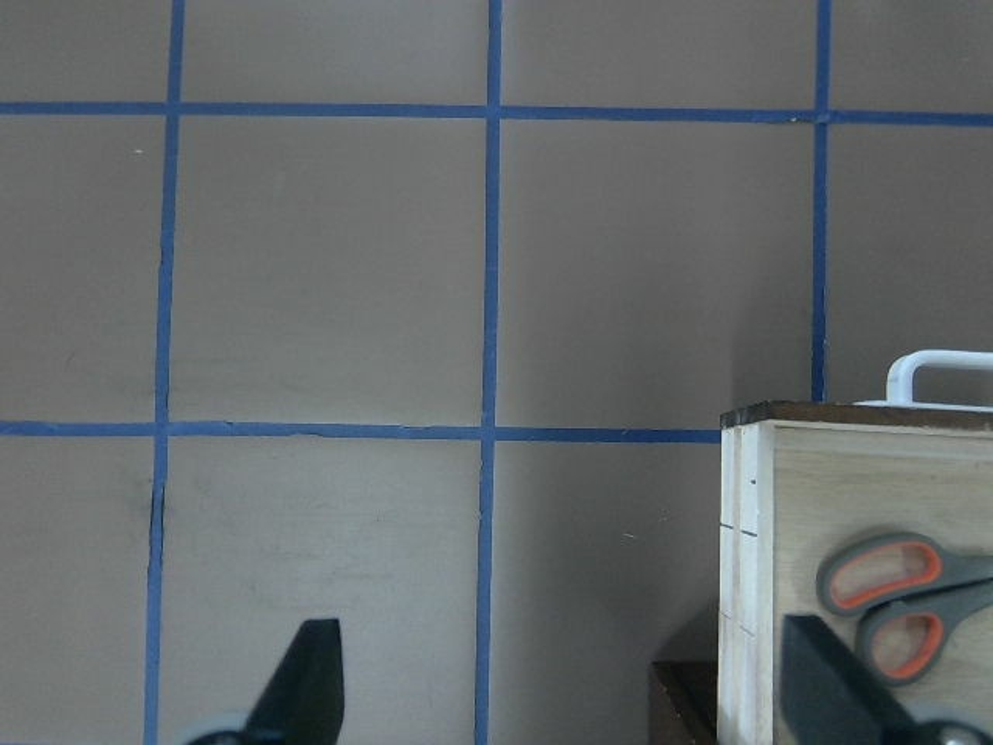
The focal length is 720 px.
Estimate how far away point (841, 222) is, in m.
0.532
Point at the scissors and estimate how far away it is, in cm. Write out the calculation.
Location: (916, 589)
Edge pixels: (859, 541), (950, 633)
Size in the image = √((950 - 859)² + (633 - 541)²) = 129 px
Actual size ≈ 6.7 cm
Depth = focal length × actual size / size in the image = 720 × 6.7 / 129 = 37.4 cm
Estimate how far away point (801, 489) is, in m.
0.410
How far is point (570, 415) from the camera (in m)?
0.528
